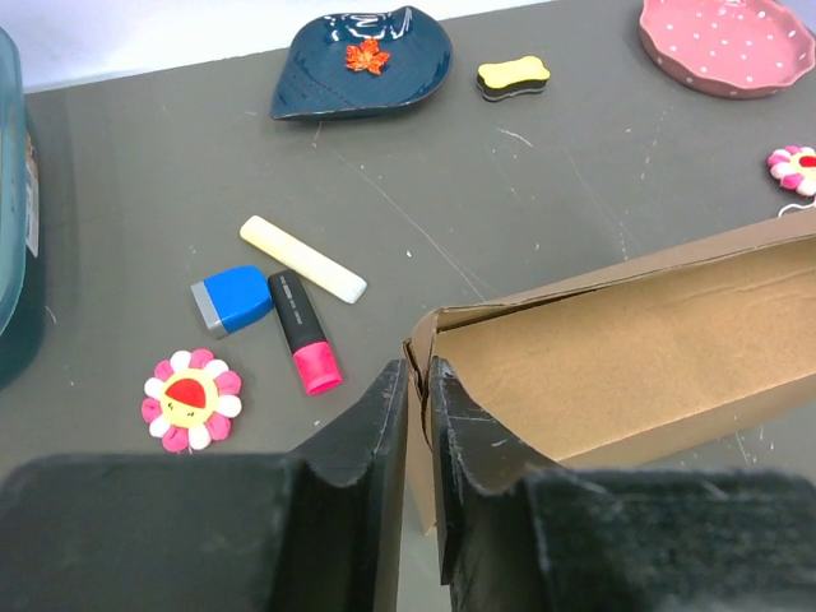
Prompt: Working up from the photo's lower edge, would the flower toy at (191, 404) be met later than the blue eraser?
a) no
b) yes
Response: a

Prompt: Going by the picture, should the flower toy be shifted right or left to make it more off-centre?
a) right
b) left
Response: b

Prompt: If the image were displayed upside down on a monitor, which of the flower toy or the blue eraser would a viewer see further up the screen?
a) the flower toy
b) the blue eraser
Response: a

